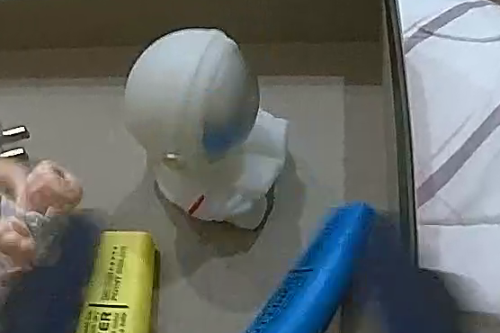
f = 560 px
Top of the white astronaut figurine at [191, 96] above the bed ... 6.7 centimetres
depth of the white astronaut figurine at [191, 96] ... 16.4 centimetres
